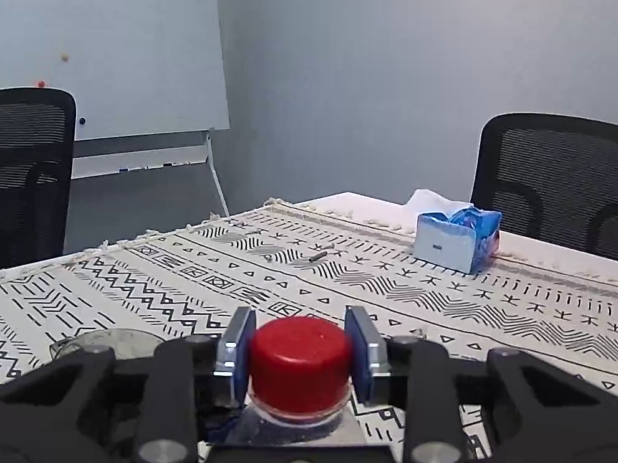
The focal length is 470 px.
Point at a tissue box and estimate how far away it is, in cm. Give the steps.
Position in the image: (461, 242)
Endpoints: (451, 268), (461, 209)
Apparent size = √((461 − 451)² + (268 − 209)²) = 60 px
Physical size ≈ 9.2 cm
Depth = focal length × physical size / apparent size = 470 × 9.2 / 60 = 72.1 cm
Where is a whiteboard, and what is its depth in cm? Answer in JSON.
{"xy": [131, 19], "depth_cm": 183.4}
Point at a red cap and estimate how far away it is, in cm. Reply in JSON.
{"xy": [298, 357], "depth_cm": 11.3}
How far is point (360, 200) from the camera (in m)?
1.061
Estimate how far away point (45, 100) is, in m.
0.884
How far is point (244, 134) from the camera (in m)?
2.415
